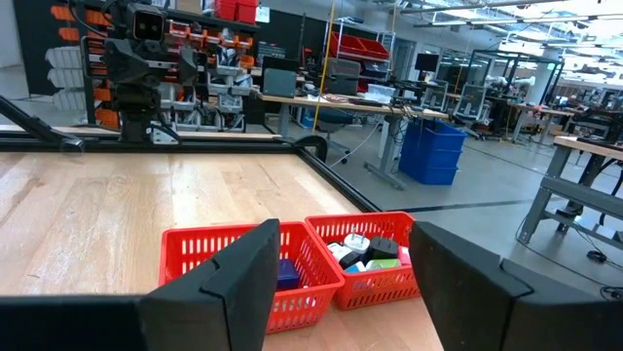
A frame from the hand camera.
<question>whats closer to the camera the spot at (488, 185) or the spot at (33, 232)</question>
<answer>The spot at (33, 232)</answer>
<question>From where the camera is, is the spot at (477, 144) the more distant one compared to the spot at (167, 199)?</question>
<answer>Yes</answer>
<question>Which of these is closer to the viewer: the spot at (293, 79) or the spot at (272, 331)?</question>
<answer>The spot at (272, 331)</answer>
<question>What's the z-distance of the spot at (153, 56) from the camera? [inches]</question>
<answer>Approx. 20 in</answer>
